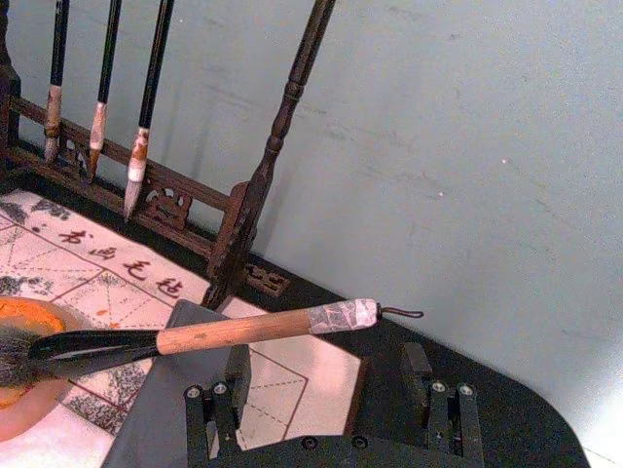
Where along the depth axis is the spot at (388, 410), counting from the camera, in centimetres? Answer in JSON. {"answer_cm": 31.8}
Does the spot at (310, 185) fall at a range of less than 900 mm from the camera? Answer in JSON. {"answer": true}
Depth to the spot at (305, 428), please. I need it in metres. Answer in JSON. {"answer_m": 0.274}
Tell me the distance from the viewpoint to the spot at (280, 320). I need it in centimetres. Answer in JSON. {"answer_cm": 18.9}
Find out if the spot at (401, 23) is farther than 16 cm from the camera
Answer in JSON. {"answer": true}
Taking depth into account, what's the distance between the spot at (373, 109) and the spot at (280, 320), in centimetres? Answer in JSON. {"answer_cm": 25.5}
